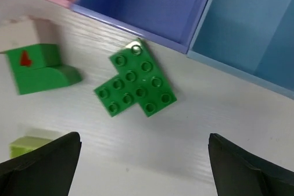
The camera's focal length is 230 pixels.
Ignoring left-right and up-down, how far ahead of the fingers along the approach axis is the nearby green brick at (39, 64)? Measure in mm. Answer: 67 mm.
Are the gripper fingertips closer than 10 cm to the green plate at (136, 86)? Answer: Yep.
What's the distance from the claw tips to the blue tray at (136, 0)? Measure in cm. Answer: 12.3 cm.
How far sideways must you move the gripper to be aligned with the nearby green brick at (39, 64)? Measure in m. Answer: 0.088 m left.
